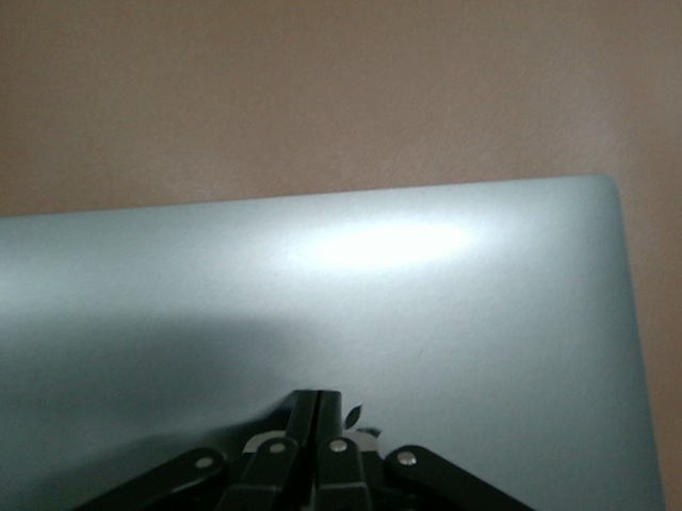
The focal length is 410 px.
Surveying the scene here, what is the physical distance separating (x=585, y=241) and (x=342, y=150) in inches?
4.91

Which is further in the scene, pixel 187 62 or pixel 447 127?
pixel 447 127

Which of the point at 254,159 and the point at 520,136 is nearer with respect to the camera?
the point at 254,159

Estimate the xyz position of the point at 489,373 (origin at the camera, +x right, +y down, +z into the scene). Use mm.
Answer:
(64, 50, 181)

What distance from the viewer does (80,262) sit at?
0.15 metres

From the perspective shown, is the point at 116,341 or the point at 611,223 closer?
the point at 116,341

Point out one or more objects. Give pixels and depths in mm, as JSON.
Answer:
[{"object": "laptop", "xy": [448, 319], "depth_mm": 179}]

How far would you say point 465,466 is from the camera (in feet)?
0.58

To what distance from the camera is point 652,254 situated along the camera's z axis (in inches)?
8.38

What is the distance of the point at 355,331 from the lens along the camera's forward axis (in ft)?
0.56

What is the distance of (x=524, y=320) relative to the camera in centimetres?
18.7

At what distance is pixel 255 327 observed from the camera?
160 millimetres

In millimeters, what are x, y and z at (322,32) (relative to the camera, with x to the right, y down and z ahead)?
(-10, -101, 182)

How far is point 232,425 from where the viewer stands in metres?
0.16

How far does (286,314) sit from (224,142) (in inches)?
2.96

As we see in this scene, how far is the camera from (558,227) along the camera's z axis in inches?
7.69

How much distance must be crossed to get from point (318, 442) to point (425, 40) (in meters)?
0.18

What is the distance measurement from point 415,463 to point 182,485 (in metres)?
0.06
